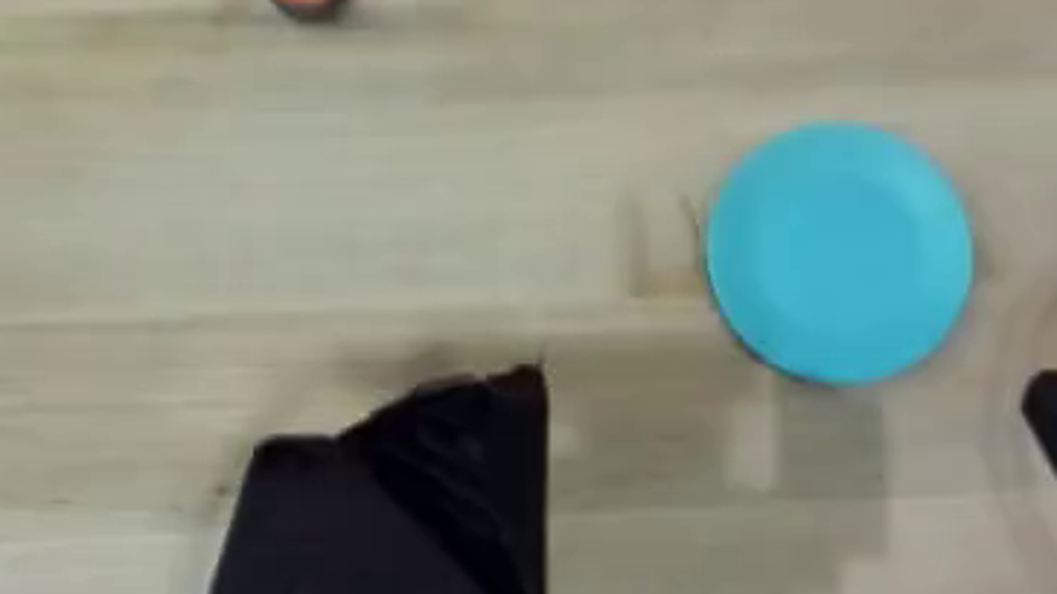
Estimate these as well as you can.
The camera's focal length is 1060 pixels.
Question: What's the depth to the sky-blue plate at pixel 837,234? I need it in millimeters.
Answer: I'd estimate 461 mm.

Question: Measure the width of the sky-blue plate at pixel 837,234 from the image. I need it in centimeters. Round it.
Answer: I'd put it at 11 cm.

